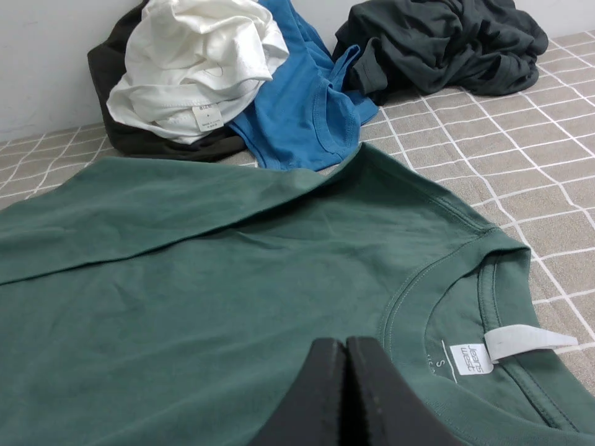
In this image, the depth of the spot at pixel (207, 391) is roughly 0.317m.
Going straight from the collar at (445, 272) to the spot at pixel (112, 290) covers 0.241m.
The camera depth at the collar at (445, 272) is 0.355m.
